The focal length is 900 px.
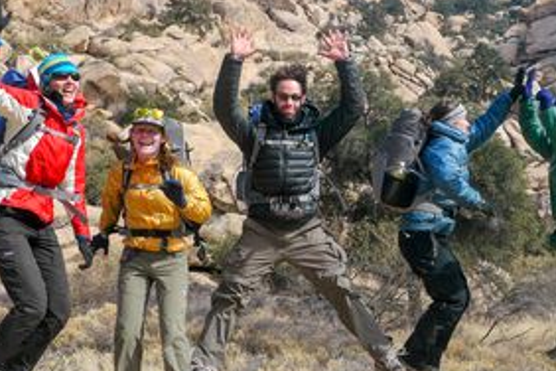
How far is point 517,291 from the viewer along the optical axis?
48.9 ft

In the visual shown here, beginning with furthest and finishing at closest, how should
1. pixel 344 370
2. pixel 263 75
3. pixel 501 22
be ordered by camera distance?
pixel 501 22, pixel 263 75, pixel 344 370

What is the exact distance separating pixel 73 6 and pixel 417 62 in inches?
914

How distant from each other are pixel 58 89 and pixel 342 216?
11513 millimetres

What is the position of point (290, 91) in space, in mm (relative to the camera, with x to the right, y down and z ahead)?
(76, -543, 5238)

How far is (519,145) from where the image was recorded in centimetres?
3161

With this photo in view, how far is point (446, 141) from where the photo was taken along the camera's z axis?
547 cm

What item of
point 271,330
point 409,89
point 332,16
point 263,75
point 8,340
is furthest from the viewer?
point 332,16

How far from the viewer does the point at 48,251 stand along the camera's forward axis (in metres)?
5.07

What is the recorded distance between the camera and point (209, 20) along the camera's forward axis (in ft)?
131

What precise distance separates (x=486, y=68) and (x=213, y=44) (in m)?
12.7

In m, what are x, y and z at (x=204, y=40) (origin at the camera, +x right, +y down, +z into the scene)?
(-3.12, -6.12, 38.33)

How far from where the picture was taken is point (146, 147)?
16.9 feet

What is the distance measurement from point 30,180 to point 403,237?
223cm

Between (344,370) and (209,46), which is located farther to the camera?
(209,46)

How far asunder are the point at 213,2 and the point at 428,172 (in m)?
38.3

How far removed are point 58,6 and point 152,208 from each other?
32602 mm

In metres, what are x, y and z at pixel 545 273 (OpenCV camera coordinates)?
(4.66, 1.53, 15.53)

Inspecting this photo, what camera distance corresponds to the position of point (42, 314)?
192 inches

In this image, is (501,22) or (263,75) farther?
(501,22)

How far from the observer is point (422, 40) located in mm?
59640

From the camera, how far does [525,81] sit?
523 centimetres

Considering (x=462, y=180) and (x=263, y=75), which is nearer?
(x=462, y=180)
